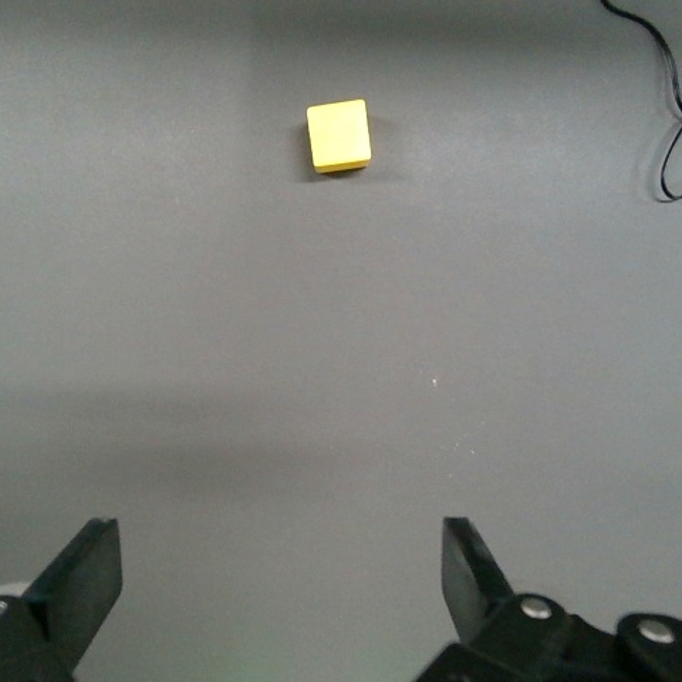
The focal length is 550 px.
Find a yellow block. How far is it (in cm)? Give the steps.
Pixel: (338, 127)
Opposite edges: (335, 102), (344, 170)
Apparent size = √((344 - 335)² + (170 - 102)²) = 69 px
True size ≈ 5.6 cm
Depth = focal length · true size / apparent size = 550 · 5.6 / 69 = 44.6 cm
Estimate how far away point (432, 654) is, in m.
0.613
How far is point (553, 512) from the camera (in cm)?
57.5
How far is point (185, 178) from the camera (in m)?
0.531
